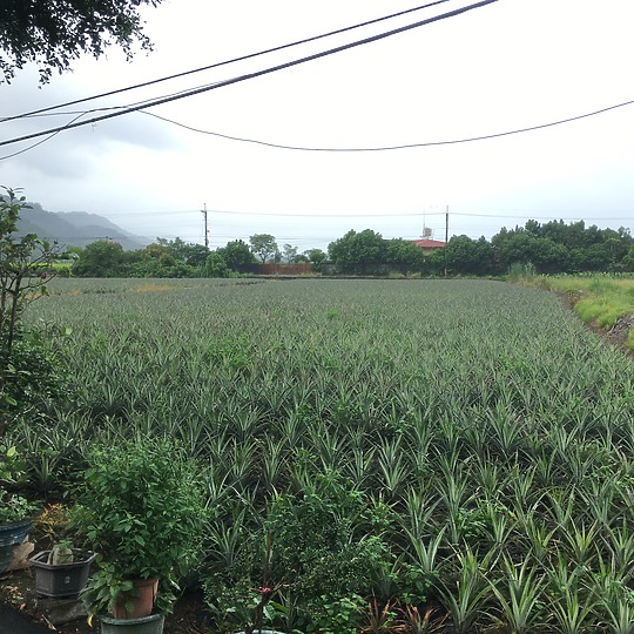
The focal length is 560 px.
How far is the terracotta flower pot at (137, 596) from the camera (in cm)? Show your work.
Opposite edges: (112, 605), (154, 605)
Physical size ≈ 21.7 cm
Size in the image = 154 - 112 = 42 px
Distance = focal length × physical size / size in the image = 560 × 21.7 / 42 = 289.3 cm
